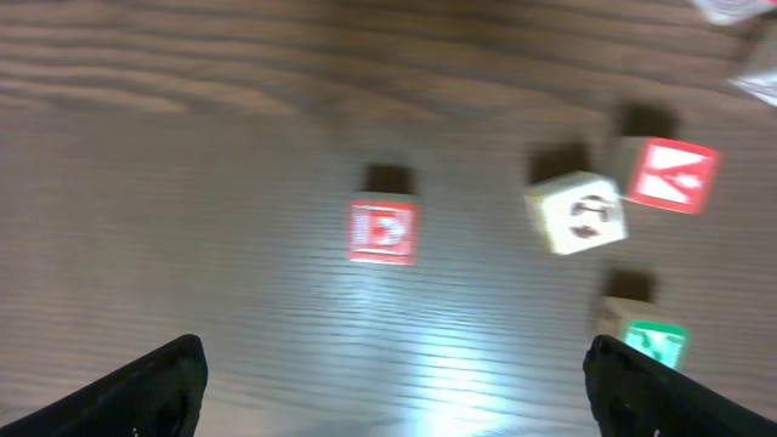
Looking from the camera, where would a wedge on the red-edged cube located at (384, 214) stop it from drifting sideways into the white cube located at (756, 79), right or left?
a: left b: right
b

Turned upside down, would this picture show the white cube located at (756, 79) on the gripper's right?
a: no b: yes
a

